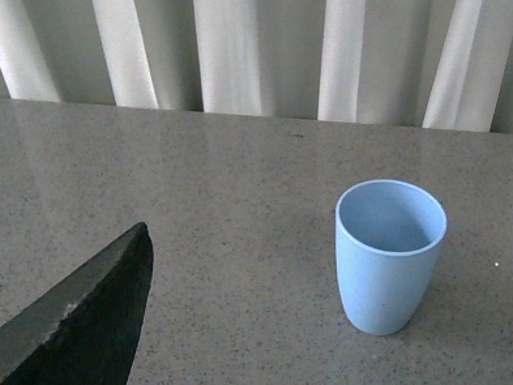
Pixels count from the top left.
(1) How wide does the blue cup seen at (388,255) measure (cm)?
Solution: 7.1 cm.
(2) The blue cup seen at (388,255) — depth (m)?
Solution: 0.335 m.
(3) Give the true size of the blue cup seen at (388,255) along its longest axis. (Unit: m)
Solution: 0.117 m.
